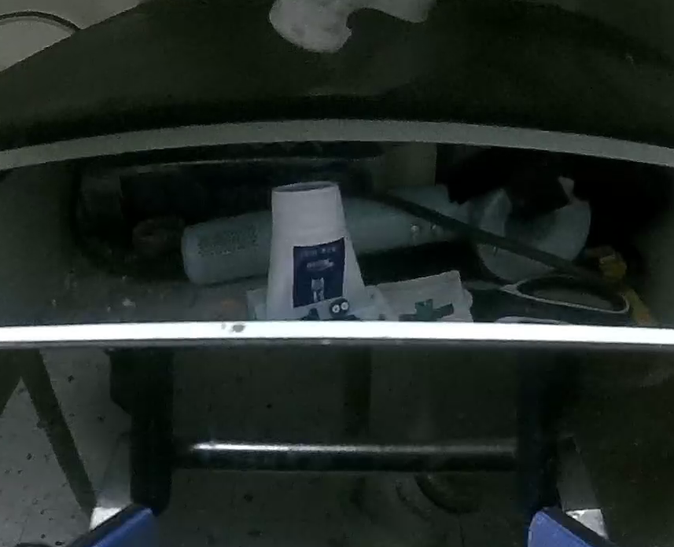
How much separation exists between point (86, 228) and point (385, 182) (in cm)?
21.0

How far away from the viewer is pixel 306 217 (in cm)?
27.5

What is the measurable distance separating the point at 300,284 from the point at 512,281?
0.470 ft

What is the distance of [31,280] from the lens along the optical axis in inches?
12.82

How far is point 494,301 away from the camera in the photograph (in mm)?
333

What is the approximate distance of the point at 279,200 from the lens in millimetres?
278

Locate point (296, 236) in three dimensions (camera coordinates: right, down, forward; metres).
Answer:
(-0.019, -0.018, 0.275)

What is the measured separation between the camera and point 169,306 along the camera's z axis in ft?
1.13

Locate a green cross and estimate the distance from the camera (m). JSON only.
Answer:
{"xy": [426, 306], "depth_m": 0.321}

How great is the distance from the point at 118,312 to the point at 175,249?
6.3 cm

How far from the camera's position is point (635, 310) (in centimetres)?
33.8

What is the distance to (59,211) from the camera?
0.37 meters

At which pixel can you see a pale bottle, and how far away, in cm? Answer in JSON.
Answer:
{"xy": [222, 251], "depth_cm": 35.2}

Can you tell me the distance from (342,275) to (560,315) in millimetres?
135

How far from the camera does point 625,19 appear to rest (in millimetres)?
456

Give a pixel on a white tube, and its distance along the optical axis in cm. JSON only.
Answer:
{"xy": [307, 251], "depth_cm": 27.7}

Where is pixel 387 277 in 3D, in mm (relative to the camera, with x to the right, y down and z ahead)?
(30, 2, 354)
